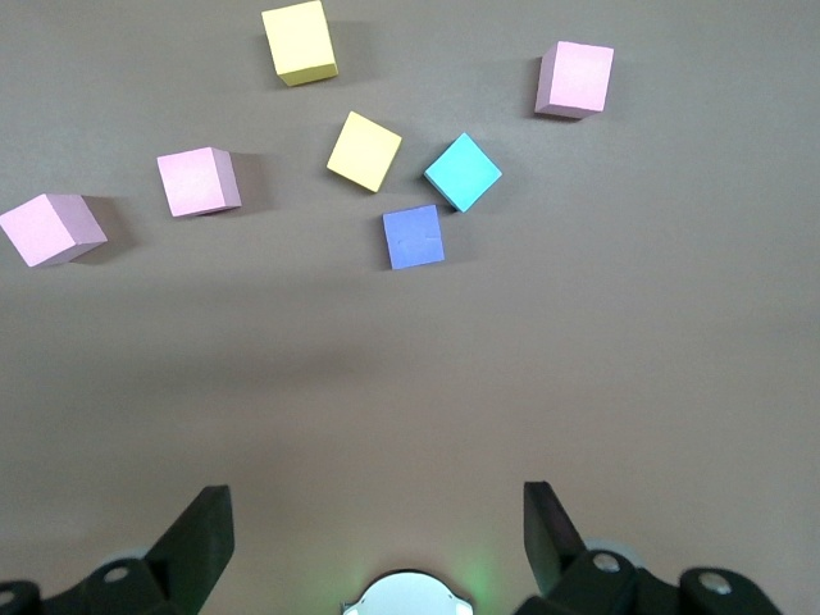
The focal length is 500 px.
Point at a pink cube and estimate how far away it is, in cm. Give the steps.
Position in the image: (573, 82)
Edges: (539, 75), (608, 85)
Size in pixels = √((608 - 539)² + (85 - 75)²) = 70 px
True size ≈ 7.5 cm
Depth = focal length × true size / size in pixels = 500 × 7.5 / 70 = 53.6 cm
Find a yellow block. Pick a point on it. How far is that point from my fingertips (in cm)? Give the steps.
Where the fingertips would meet: at (380, 490), depth ≈ 16.4 cm
Yellow block: at (297, 28), depth ≈ 49.4 cm
Forward = object depth - fingertip depth = 49.4 - 16.4 = 33.0 cm
Right of the fingertips ≈ -10.5 cm
Down from the fingertips ≈ -34.2 cm
Total distance = √(forward² + right² + down²) = √(33.0² + (-10.5)² + (-34.2)²) = 48.7 cm
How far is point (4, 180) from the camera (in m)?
0.578
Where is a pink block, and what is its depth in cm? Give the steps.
Position in the image: (197, 176)
Edges: (164, 188), (233, 175)
Size in pixels = √((233 - 164)² + (188 - 175)²) = 70 px
True size ≈ 7.4 cm
Depth = focal length × true size / size in pixels = 500 × 7.4 / 70 = 52.9 cm
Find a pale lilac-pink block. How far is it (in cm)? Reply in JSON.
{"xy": [53, 229], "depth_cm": 53.2}
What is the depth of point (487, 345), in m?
0.639
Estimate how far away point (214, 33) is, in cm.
54.8
